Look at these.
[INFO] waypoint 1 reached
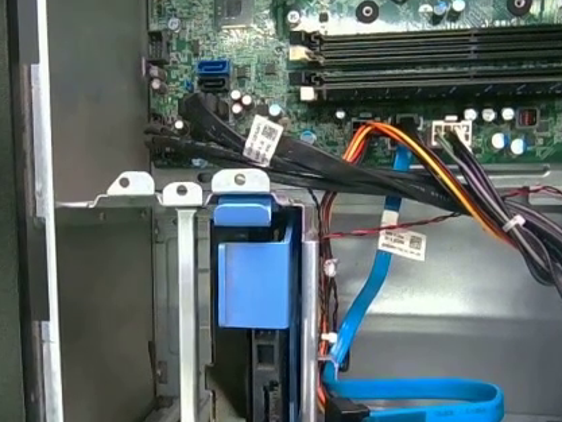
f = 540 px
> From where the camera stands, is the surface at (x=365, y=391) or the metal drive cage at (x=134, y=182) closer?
the metal drive cage at (x=134, y=182)
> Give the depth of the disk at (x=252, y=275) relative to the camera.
roughly 16.1 cm
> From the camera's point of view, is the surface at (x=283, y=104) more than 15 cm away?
yes
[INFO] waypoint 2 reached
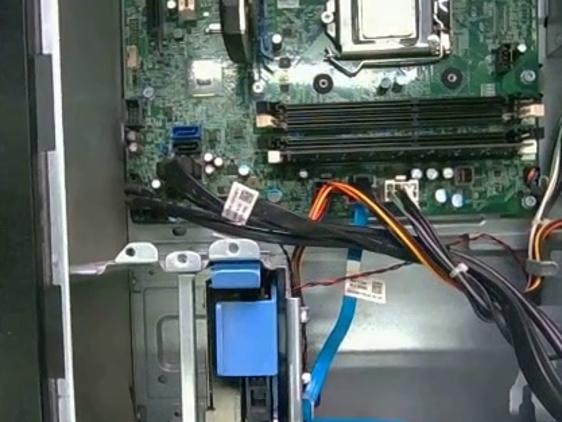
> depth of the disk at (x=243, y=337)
roughly 18.3 cm
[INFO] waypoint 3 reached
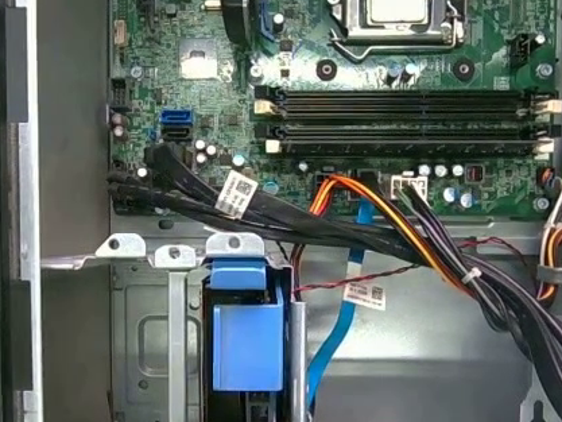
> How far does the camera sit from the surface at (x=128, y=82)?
roughly 29.7 cm
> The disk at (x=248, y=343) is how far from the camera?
roughly 15.8 cm
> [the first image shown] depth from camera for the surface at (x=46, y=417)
roughly 15.8 cm
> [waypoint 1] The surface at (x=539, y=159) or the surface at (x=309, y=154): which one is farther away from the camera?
the surface at (x=539, y=159)
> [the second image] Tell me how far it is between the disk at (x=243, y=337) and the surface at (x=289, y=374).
roughly 2.5 cm
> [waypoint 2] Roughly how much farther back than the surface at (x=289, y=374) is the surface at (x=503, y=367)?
roughly 14.7 cm
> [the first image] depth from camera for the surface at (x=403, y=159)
roughly 25.9 cm
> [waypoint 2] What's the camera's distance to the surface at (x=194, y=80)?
roughly 33.1 cm
